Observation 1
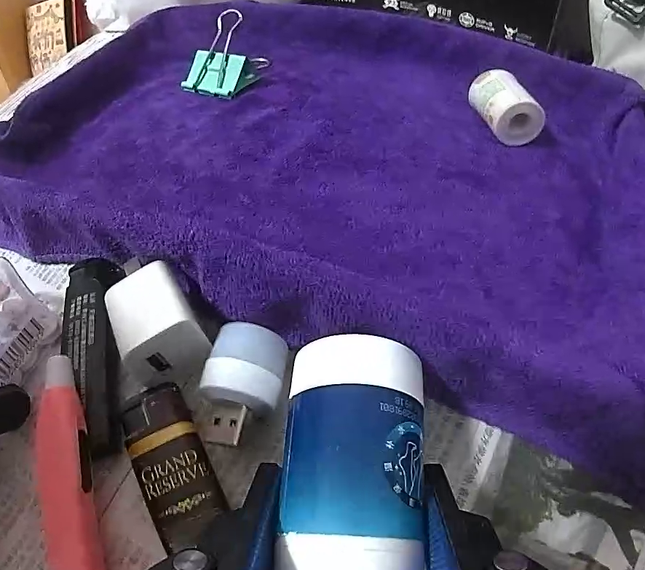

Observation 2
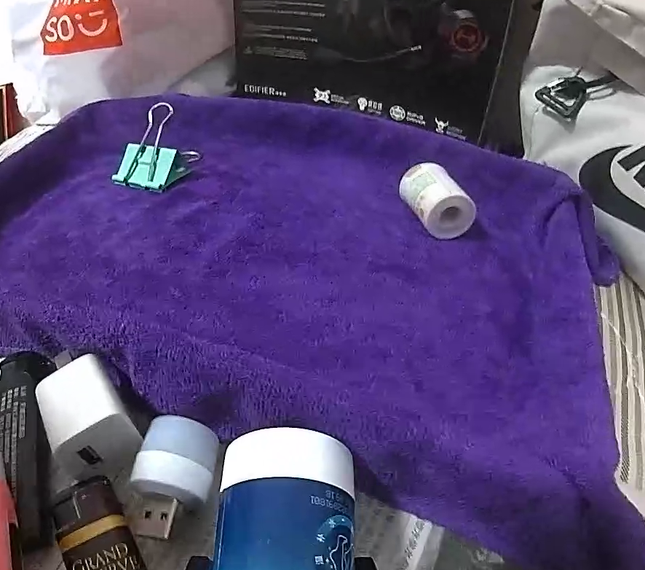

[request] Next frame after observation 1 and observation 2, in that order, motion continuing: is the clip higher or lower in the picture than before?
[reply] lower
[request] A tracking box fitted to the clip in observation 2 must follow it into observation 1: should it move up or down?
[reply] up
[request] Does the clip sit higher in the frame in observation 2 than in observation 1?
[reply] no
